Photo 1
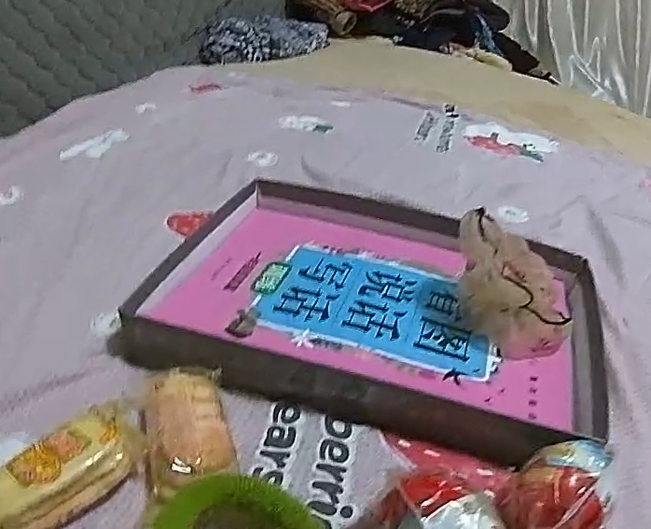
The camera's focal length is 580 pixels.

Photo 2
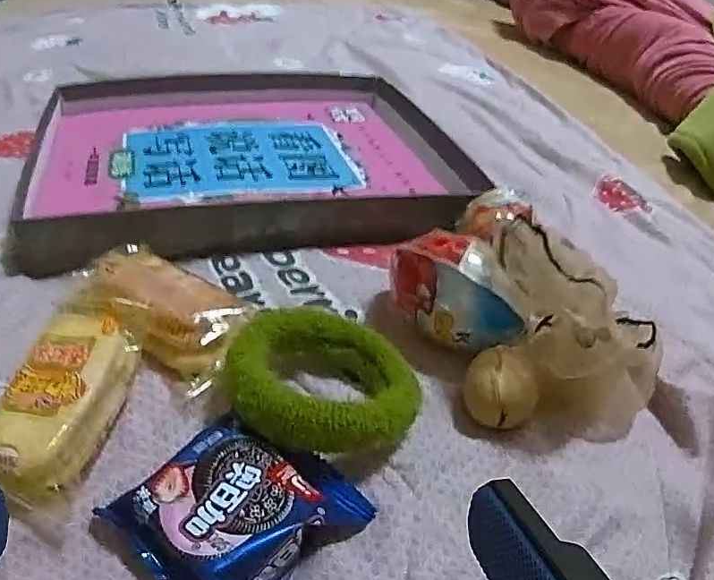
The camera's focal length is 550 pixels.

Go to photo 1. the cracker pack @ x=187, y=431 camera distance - 26.1 cm.
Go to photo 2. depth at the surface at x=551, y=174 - 46.3 cm.
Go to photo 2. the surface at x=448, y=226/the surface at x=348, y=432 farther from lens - The surface at x=448, y=226.
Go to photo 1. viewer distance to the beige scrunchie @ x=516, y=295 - 37.7 cm.
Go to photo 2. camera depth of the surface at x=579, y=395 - 22.3 cm.
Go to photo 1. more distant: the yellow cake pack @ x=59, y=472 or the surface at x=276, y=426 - The surface at x=276, y=426.
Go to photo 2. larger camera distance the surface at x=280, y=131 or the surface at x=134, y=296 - The surface at x=280, y=131.
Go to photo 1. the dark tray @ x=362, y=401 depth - 31.2 cm.
